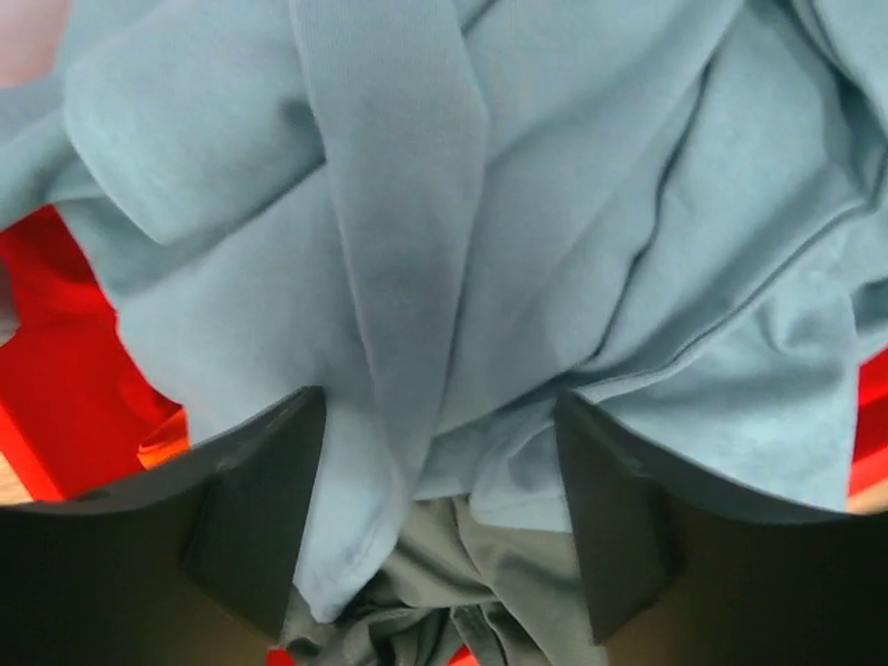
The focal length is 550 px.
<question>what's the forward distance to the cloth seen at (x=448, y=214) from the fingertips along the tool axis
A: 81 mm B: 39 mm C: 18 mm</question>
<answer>C: 18 mm</answer>
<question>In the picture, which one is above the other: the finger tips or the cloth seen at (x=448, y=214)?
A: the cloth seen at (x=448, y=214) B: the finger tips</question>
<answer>A: the cloth seen at (x=448, y=214)</answer>
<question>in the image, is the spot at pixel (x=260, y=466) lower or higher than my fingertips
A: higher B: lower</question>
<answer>B: lower</answer>
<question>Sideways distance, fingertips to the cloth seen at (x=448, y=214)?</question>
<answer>right by 3 mm</answer>
